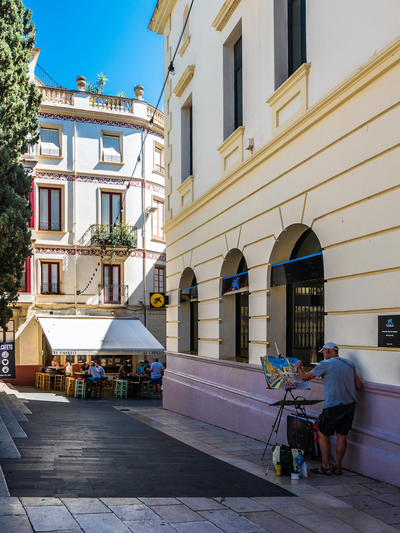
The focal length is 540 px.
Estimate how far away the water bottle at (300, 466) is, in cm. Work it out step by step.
Opposite edges: (300, 449), (300, 478)
Physical size ≈ 34.3 cm
Size in pixels = 478 − 449 = 29 px
Distance = focal length × physical size ÷ size in pixels = 540 × 34.3 ÷ 29 = 638.7 cm
